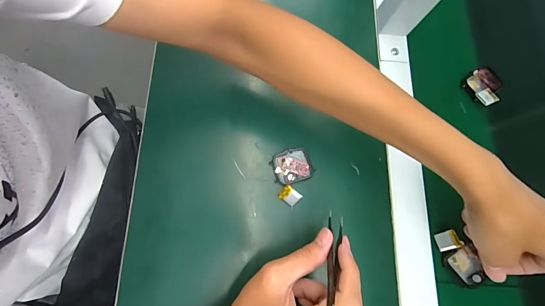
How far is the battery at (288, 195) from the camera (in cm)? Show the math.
Opposite edges: (281, 189), (297, 202)
Real span ≈ 2.4 cm
Span in the image = √((297 - 281)² + (202 - 189)²) = 21 px
Focal length ≈ 300 px
Depth = focal length · real span / span in the image = 300 · 2.4 / 21 = 34.3 cm
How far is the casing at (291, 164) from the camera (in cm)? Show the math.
Opposite edges: (274, 173), (309, 159)
Real span ≈ 4.4 cm
Span in the image = √((309 - 274)² + (173 - 159)²) = 38 px
Depth = focal length · real span / span in the image = 300 · 4.4 / 38 = 34.7 cm
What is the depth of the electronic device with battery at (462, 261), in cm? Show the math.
Opposite edges: (447, 229), (474, 286)
Real span ≈ 6.7 cm
Span in the image = √((474 - 447)² + (286 - 229)²) = 63 px
Depth = focal length · real span / span in the image = 300 · 6.7 / 63 = 31.9 cm
